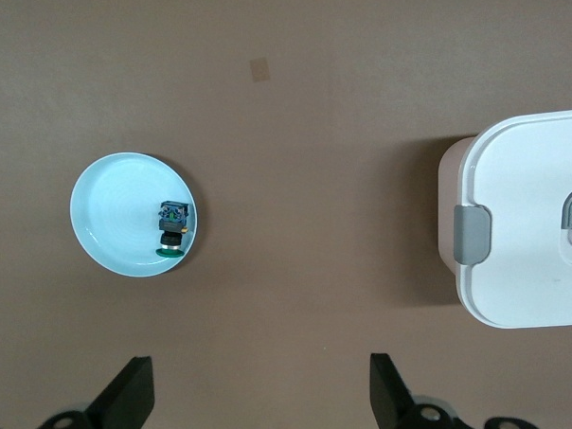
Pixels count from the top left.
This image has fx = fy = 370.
[request] Tell me how far it is between the spot at (158, 160) and the spot at (134, 42). Give it in cm. Tell me briefly.
[reply] 16.2 centimeters or so.
[request] Tell me how far it is between the spot at (274, 63) and the spot at (467, 385). Give it in cm. Tell me briefly.
[reply] 58.9 centimeters or so.
[request] Tell me how far it is between the spot at (234, 126) and the spot at (445, 278). Give it in cm. Tell me briefly.
[reply] 39.0 centimeters or so.
[request] At what distance from the camera does the spot at (467, 385) appear in cm? Answer in a sentence.
[reply] That's 59.5 centimeters.
[request] How far does the camera sit from the spot at (158, 160) in cm? Tell me briefly.
[reply] Close to 51.1 centimeters.
[request] What depth does the camera see the spot at (134, 42) at in cm? Tell me briefly.
[reply] Looks like 50.0 centimeters.
[request] What's the depth of the spot at (234, 126) in this frame in cm? Tell me briefly.
[reply] 51.9 centimeters.
[request] Is the spot at (333, 222) less than 30 centimeters from the camera? (yes/no)
[reply] no
